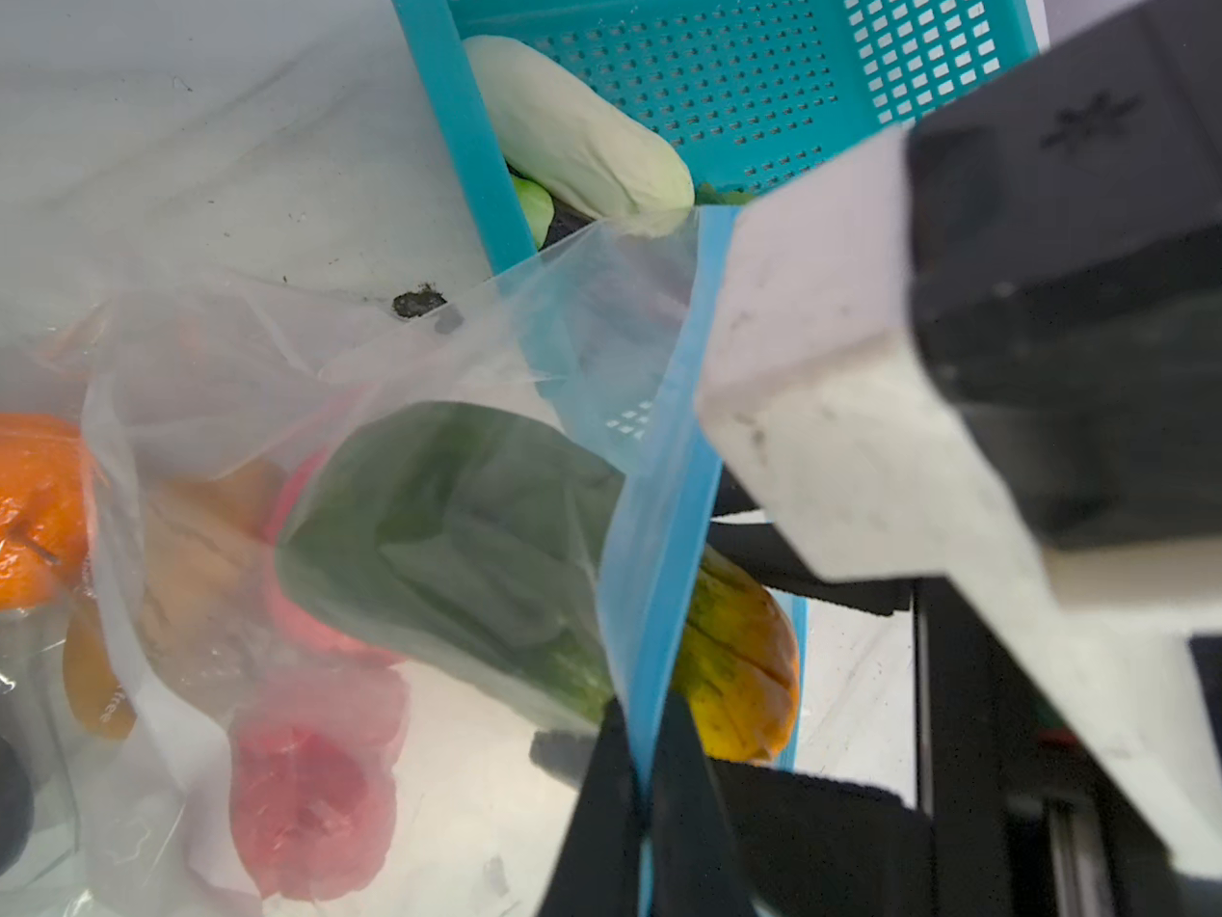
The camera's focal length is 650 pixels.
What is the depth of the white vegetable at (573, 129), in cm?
28.1
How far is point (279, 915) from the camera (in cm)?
25.5
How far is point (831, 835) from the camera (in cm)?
9.3
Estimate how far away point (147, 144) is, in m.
0.25
